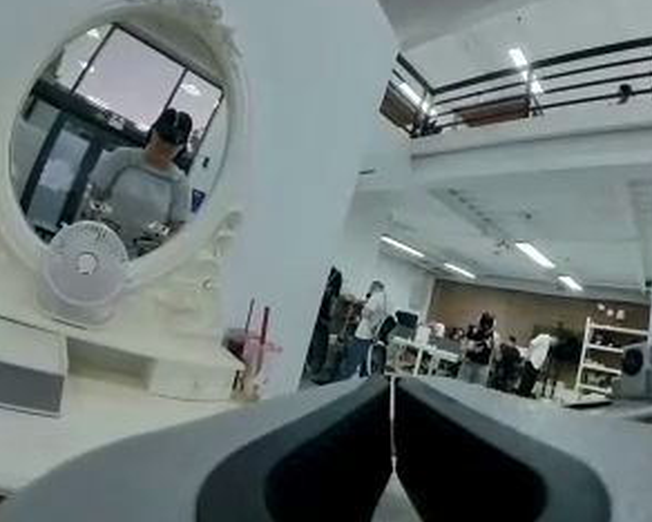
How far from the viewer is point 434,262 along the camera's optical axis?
4834mm

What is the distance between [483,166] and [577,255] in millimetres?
2555

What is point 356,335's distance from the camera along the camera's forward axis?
425.8 centimetres

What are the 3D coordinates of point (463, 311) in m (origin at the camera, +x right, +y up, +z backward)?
(2.199, -0.864, -5.214)

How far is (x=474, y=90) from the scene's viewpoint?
333.5 cm

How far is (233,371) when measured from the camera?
0.734 m

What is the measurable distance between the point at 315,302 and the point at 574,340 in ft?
18.652

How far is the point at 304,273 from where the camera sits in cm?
98.7

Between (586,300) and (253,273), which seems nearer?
(253,273)

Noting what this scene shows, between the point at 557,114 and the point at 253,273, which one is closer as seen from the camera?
the point at 253,273

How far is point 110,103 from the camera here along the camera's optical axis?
0.657 m

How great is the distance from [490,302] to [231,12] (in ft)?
17.784

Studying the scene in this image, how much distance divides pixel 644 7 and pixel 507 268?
4.191 m

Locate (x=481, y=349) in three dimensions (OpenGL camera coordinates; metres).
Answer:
(1.920, -1.169, -3.978)

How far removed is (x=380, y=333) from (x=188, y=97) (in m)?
3.898

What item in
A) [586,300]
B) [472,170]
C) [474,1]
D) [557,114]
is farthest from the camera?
[586,300]

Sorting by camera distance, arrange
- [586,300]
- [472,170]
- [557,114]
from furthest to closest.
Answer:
[586,300] > [472,170] > [557,114]

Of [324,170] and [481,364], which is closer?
[324,170]

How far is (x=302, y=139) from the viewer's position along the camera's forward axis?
0.916m

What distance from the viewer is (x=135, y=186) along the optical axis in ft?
2.368

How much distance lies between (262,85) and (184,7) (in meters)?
0.269

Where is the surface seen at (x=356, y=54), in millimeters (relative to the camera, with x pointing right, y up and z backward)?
(81, 686, -999)

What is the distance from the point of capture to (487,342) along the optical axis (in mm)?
3936
